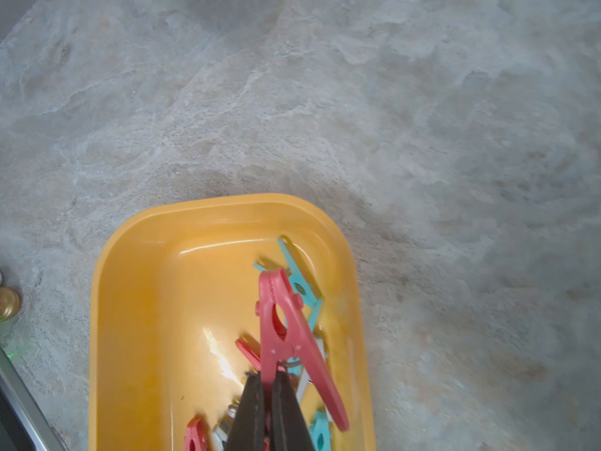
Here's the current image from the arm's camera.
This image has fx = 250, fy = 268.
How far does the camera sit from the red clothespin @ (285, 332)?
8.8 cm
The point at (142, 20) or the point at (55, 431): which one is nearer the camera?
The point at (55, 431)
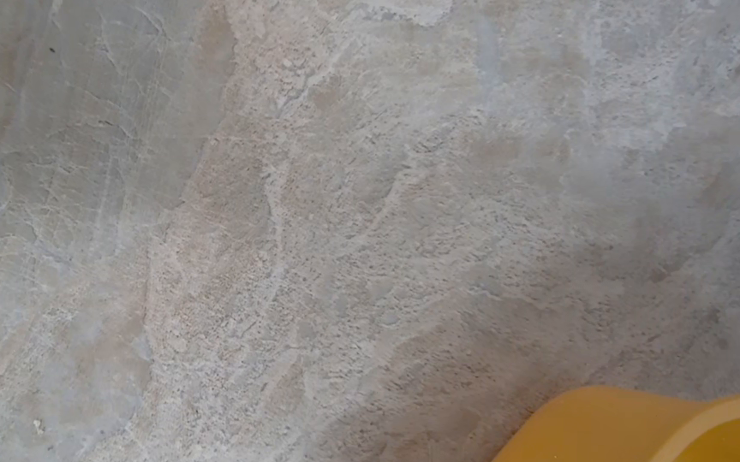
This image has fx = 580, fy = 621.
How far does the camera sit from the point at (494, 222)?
25.9 cm
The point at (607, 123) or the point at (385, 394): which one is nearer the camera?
The point at (385, 394)
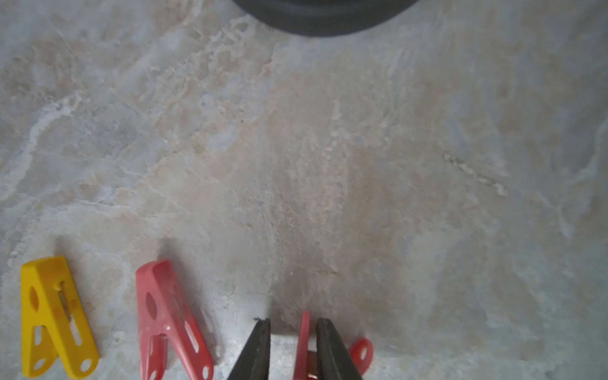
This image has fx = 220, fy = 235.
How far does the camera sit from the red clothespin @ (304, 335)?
8.9 cm
